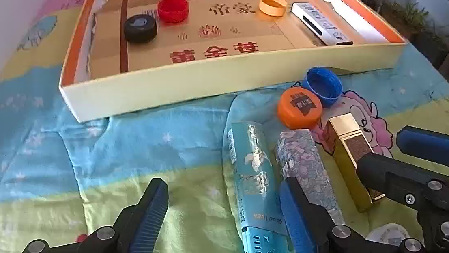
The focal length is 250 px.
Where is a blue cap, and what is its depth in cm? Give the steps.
Location: (324, 85)
Endpoints: (307, 70), (339, 98)
Apparent span = √((339 − 307)² + (98 − 70)²) = 43 px
Real span ≈ 3.1 cm
Depth = focal length × real span ÷ apparent span = 250 × 3.1 ÷ 43 = 18.0 cm
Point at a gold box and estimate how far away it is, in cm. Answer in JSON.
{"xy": [351, 155], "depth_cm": 13.3}
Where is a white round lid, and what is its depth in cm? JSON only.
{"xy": [389, 234], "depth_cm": 10.4}
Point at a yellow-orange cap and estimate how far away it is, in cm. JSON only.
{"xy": [273, 5], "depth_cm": 25.4}
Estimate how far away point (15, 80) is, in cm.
17.1
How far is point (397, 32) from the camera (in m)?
0.207
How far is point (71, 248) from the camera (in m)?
0.066
